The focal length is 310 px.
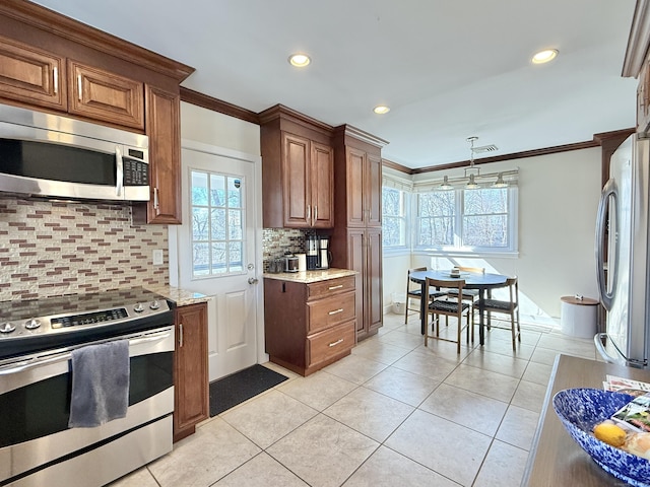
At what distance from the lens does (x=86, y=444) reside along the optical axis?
1564 mm

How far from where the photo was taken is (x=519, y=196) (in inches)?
185

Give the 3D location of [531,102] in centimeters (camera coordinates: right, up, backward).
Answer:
(192, 130, -288)

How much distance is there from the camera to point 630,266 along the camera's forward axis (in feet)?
4.95

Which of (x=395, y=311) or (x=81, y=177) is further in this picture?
(x=395, y=311)

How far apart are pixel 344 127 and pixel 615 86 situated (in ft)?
7.74

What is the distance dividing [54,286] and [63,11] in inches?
62.3

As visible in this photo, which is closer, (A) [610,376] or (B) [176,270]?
(A) [610,376]

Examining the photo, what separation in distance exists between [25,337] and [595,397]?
2.13 meters

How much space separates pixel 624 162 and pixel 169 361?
2.76m

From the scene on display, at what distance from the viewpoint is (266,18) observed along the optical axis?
1.75 meters

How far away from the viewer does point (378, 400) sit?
252 centimetres

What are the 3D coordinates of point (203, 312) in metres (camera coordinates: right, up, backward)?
(-0.82, -0.47, -2.10)

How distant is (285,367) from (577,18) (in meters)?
3.37

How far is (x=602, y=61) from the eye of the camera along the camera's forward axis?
217 centimetres

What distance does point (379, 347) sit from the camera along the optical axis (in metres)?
3.65

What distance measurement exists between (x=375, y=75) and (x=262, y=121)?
4.16 ft

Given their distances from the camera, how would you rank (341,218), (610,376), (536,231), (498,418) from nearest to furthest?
(610,376)
(498,418)
(341,218)
(536,231)

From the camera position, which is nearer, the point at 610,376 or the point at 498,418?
the point at 610,376

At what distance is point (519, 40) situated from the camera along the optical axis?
1938 mm

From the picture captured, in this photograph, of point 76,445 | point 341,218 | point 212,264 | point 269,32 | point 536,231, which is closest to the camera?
point 76,445

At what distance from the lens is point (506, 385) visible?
108 inches

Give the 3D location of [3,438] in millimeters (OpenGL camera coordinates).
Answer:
(-1400, -851, -1355)
